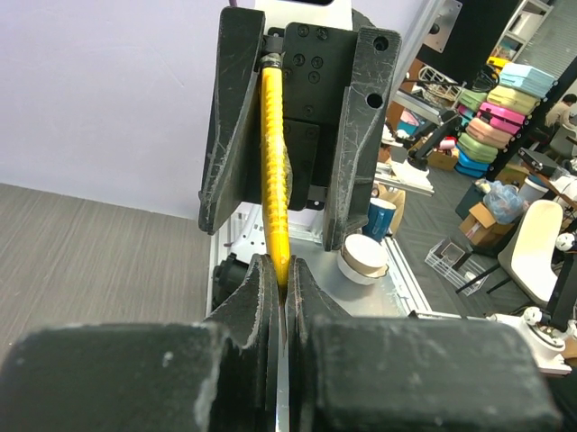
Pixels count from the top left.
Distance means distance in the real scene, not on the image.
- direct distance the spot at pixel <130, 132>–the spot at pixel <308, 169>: 69.5 cm
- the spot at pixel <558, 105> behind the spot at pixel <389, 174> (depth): 342.7 cm
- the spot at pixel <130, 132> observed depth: 77.3 cm
